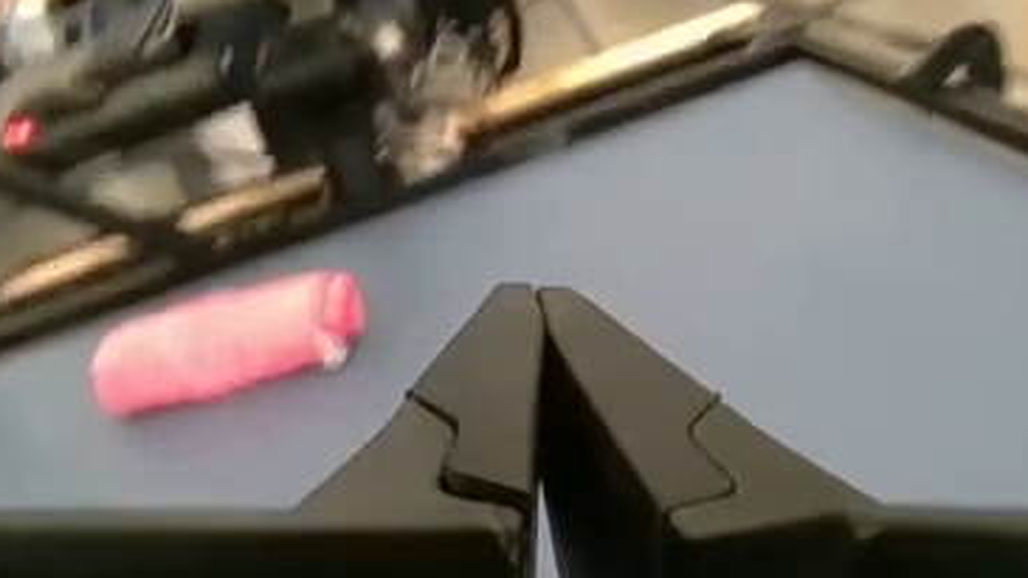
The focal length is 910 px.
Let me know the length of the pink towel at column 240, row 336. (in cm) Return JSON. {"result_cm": 16.9}
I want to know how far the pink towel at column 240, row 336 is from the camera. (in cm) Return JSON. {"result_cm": 54.7}
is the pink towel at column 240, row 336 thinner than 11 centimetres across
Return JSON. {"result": true}
